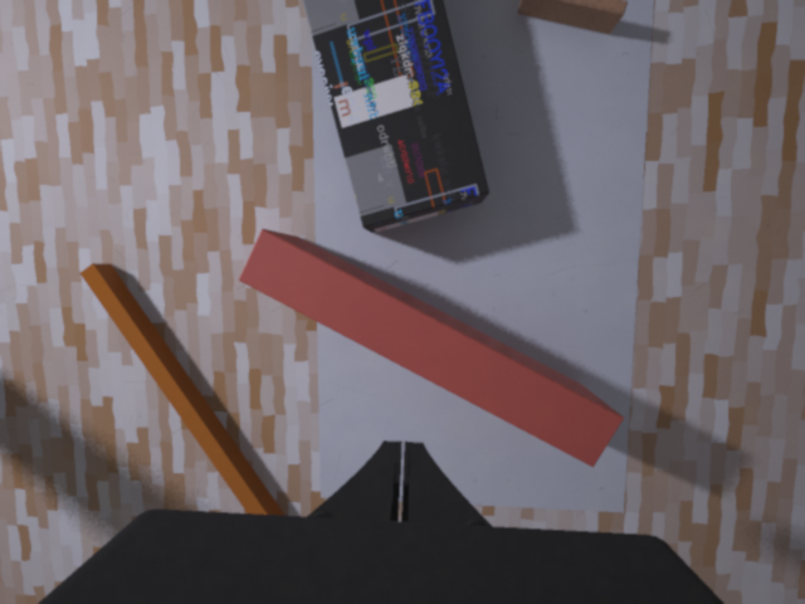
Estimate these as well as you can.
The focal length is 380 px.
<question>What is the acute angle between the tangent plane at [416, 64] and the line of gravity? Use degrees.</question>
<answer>90</answer>
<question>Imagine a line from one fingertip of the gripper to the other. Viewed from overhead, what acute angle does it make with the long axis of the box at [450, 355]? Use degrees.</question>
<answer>25</answer>
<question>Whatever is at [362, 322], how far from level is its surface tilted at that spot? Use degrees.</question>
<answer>0</answer>
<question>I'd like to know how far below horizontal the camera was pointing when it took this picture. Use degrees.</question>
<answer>83</answer>
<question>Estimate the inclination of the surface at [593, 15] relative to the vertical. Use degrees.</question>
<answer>0</answer>
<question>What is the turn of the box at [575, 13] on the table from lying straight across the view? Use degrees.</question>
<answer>15</answer>
